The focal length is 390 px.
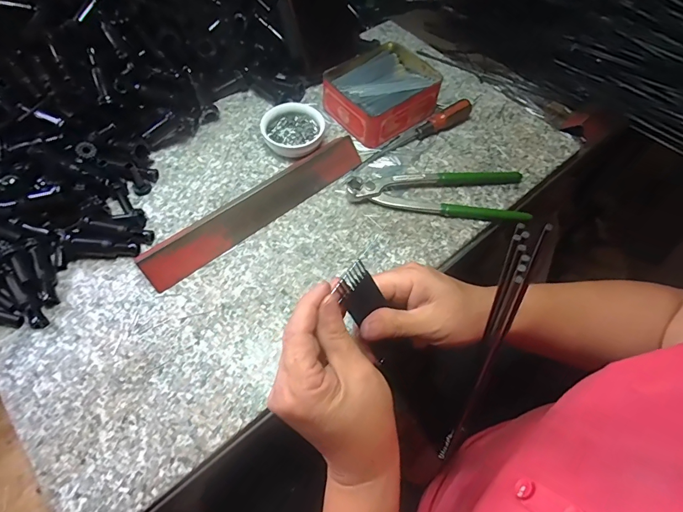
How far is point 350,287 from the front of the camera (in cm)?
27.8

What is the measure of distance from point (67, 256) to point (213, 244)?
137mm

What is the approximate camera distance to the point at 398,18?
2.228 feet

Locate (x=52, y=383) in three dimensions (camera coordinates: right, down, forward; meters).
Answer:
(-0.241, 0.107, 0.332)

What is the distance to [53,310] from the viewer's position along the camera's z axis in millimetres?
364

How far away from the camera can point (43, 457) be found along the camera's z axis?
0.305 metres

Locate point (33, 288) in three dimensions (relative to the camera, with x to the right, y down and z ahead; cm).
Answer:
(-27.7, 3.0, 35.9)

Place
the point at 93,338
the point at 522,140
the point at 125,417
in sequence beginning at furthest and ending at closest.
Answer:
the point at 522,140 > the point at 93,338 > the point at 125,417

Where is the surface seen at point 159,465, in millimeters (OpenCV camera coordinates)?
(-139, 161, 304)

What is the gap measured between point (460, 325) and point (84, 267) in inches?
13.97

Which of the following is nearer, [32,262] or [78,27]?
[32,262]

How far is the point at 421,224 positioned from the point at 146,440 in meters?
0.319

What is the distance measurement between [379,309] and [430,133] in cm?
28.5

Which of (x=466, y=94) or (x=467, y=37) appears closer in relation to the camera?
(x=466, y=94)

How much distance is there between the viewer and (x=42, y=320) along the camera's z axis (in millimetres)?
352

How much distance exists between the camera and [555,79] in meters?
0.558

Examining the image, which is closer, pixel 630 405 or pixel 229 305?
pixel 630 405

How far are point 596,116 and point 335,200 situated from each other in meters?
0.386

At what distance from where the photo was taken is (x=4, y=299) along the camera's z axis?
36.1cm

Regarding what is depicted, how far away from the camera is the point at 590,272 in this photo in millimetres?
1168

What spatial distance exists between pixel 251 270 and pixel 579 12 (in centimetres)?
56.4

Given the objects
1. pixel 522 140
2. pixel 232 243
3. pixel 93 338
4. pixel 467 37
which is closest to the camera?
pixel 93 338

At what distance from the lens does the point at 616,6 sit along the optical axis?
52.0 cm
